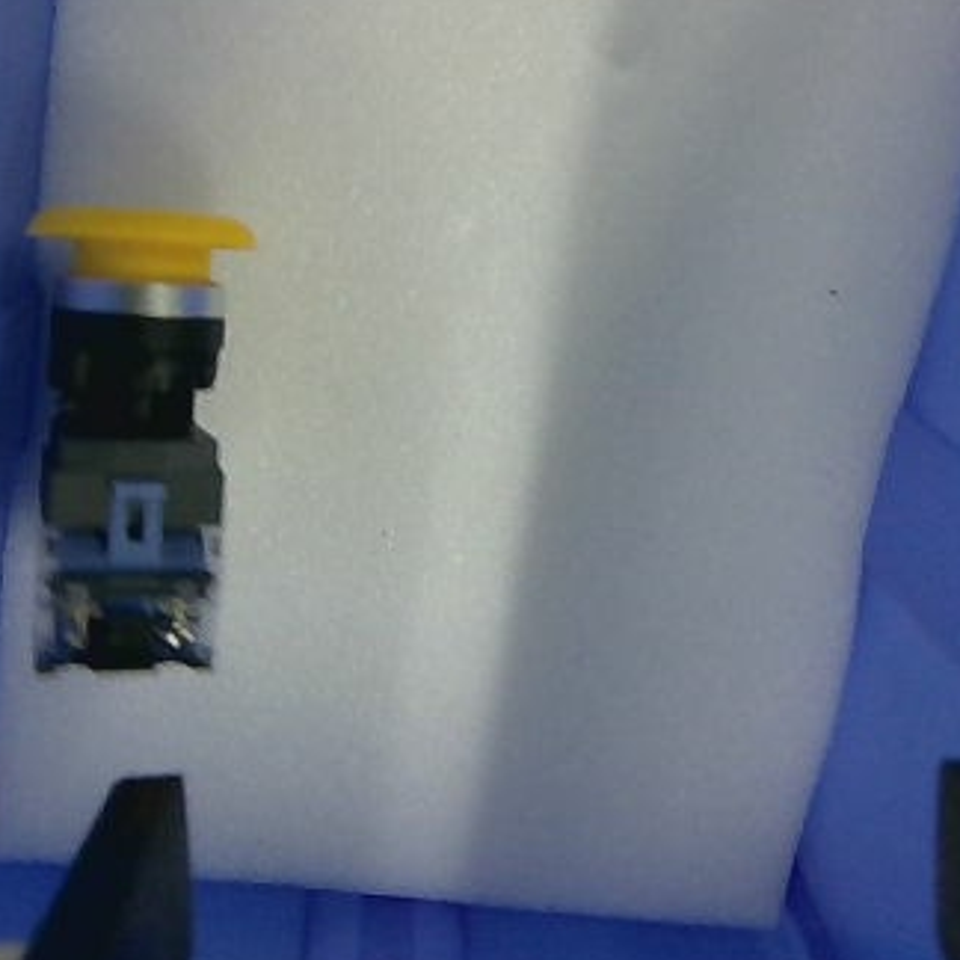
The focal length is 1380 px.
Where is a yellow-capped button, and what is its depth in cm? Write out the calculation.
Position in the image: (134, 247)
Edges: (140, 283), (143, 212)
Apparent size = √((143 - 140)² + (283 - 212)²) = 71 px
Actual size ≈ 1.2 cm
Distance = focal length × actual size / apparent size = 1380 × 1.2 / 71 = 23.3 cm
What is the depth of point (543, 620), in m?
0.278
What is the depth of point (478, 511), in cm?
27.2
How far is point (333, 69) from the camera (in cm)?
25.1
